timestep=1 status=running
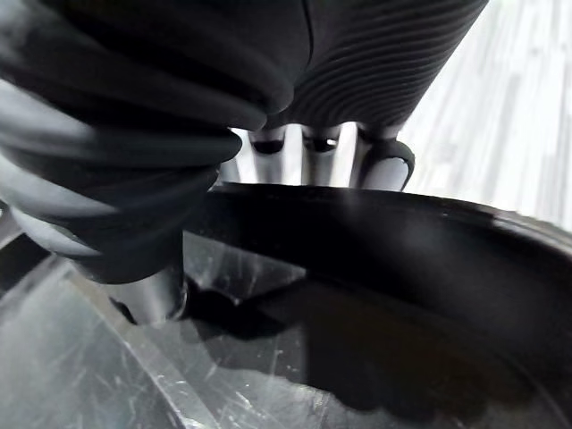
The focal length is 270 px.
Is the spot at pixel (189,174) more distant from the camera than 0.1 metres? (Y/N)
N
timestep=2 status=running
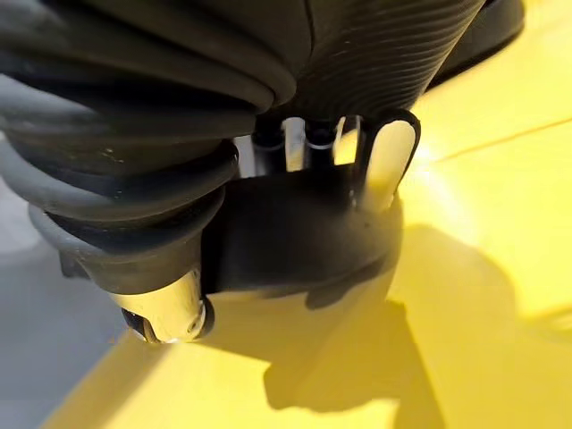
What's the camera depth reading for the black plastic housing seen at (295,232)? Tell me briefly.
Roughly 0.102 metres.
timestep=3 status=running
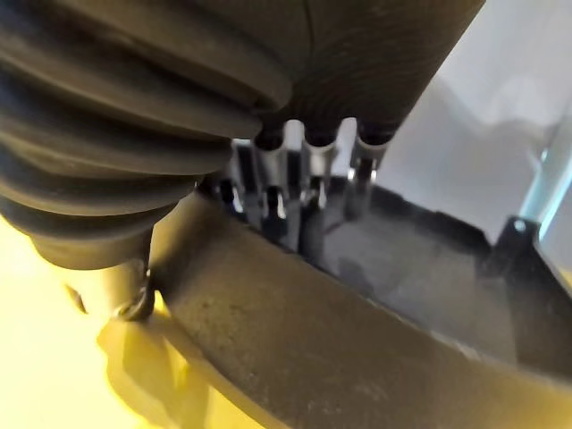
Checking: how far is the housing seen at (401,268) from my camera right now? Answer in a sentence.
It's roughly 0.113 metres from the lens.
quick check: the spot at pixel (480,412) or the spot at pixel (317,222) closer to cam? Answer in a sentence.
The spot at pixel (480,412) is nearer the lens.
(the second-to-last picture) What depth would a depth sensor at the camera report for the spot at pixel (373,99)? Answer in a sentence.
I'd estimate 0.076 metres.
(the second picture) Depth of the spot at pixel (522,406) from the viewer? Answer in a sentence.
I'd say 0.076 metres.
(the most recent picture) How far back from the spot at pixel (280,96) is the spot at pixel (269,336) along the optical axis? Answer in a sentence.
I'd say 0.021 metres.
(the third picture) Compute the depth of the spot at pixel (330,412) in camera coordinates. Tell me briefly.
Around 0.073 metres.
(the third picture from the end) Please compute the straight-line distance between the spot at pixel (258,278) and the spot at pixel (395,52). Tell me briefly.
Roughly 0.078 metres in a straight line.
